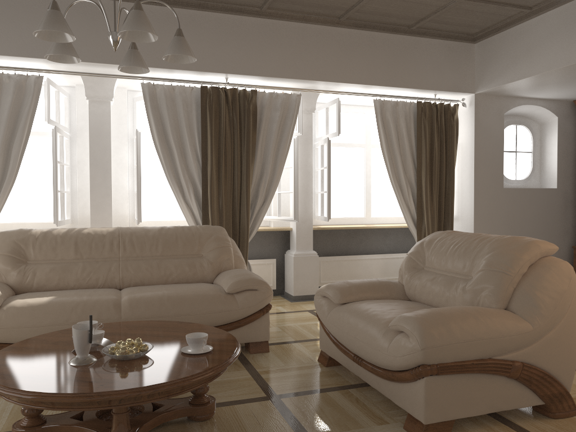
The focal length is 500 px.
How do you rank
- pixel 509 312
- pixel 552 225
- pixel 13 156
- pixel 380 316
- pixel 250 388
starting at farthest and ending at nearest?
pixel 552 225 → pixel 13 156 → pixel 250 388 → pixel 380 316 → pixel 509 312

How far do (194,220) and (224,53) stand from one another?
1.60 metres

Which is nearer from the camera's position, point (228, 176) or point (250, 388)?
point (250, 388)

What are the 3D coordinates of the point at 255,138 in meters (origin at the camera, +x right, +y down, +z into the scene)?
(-0.32, -0.77, 4.91)

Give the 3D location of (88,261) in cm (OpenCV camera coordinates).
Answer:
(-150, 34, 376)

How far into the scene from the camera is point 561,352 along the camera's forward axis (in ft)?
8.29

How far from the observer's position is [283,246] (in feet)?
19.2

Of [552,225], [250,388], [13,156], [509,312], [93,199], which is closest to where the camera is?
[509,312]

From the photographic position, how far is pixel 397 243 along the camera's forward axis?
6361 mm

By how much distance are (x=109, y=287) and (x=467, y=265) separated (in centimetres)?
256

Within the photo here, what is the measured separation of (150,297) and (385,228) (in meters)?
3.65

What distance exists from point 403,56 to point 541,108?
1.97 m

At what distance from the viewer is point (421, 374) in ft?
7.44

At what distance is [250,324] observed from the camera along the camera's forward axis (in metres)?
3.60

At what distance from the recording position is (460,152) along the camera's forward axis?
19.2 ft

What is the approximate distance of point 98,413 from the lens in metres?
2.43

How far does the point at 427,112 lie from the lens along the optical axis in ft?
18.1

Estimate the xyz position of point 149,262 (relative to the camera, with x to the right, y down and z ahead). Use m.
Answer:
(-1.07, 0.36, 3.87)

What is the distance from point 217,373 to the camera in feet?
7.04

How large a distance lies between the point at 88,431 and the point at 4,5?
3.54m

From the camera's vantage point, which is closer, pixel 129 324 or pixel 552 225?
pixel 129 324

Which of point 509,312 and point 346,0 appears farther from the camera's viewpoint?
point 346,0

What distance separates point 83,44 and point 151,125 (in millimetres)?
867
